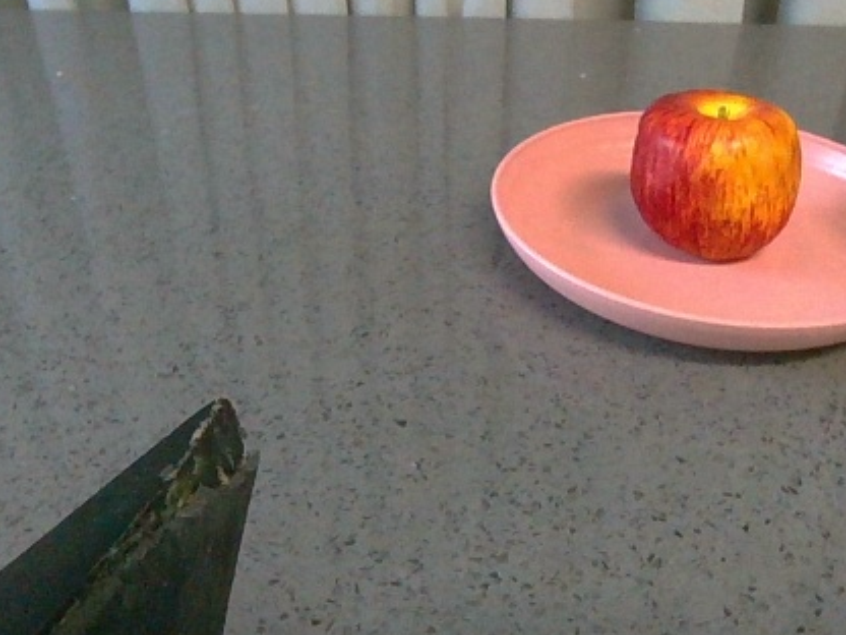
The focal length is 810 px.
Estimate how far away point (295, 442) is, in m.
0.258
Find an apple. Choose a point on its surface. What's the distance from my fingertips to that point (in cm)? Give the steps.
Where the fingertips would meet: at (567, 410), depth: about 10.2 cm
Apple: at (714, 155), depth: about 31.6 cm
Ahead = object depth - fingertip depth = 31.6 - 10.2 = 21.4 cm
Right of the fingertips: about 7.6 cm
Down from the fingertips: about -5.4 cm
Distance = sqrt(ahead^2 + right^2 + down^2) = sqrt(21.4^2 + 7.6^2 + (-5.4)^2) = 23.3 cm
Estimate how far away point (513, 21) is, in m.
0.703
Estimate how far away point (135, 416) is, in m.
0.267
